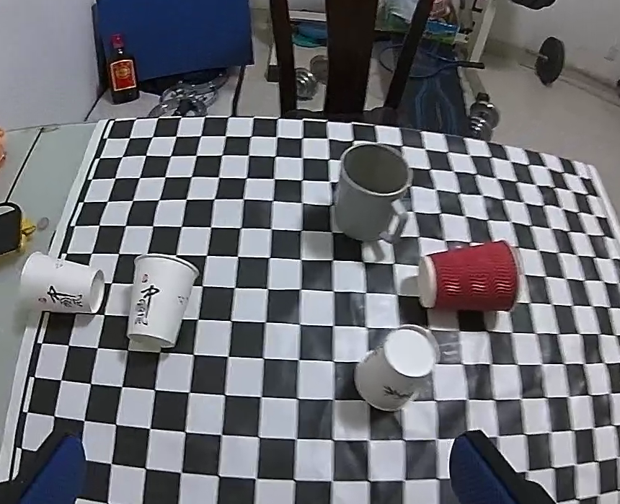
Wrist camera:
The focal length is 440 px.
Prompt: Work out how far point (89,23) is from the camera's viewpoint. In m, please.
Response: Roughly 1.017 m from the viewpoint.

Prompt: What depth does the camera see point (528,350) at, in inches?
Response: Looks like 19.8 in.

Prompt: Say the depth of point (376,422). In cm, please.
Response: Its depth is about 44.2 cm.

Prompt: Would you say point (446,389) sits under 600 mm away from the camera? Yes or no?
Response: Yes

